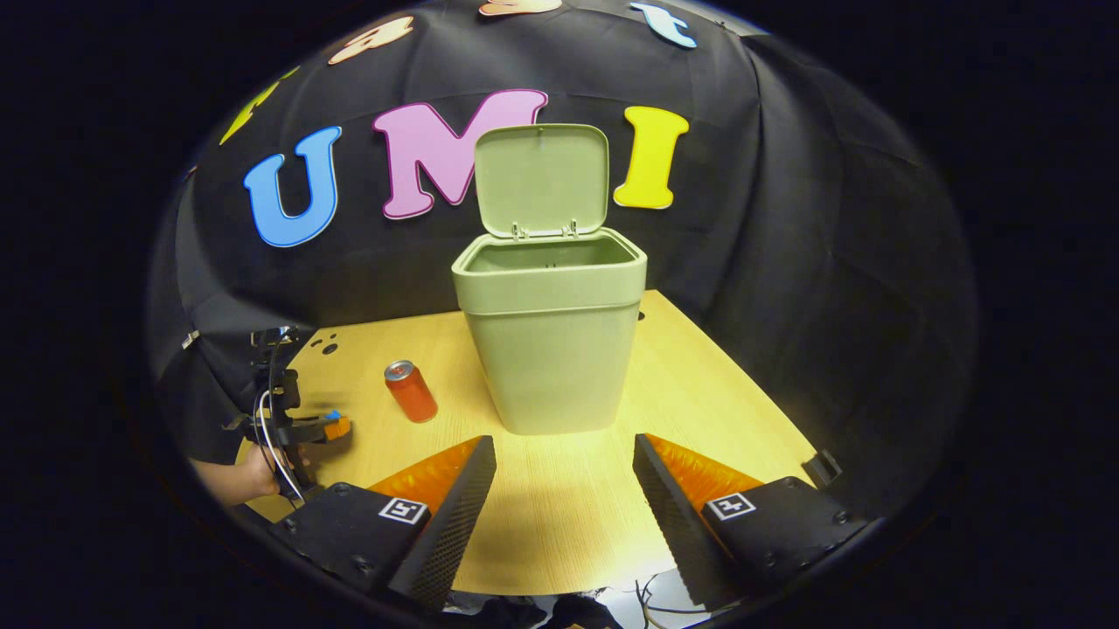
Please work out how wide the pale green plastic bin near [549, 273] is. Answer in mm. Close to 184 millimetres.
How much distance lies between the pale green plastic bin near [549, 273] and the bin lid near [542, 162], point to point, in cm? Roughly 23.2 centimetres.
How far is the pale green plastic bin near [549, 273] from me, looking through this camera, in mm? 245 millimetres or so.
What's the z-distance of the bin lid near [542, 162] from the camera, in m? Maybe 0.341 metres.
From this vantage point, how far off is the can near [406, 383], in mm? I'd say 374 millimetres.
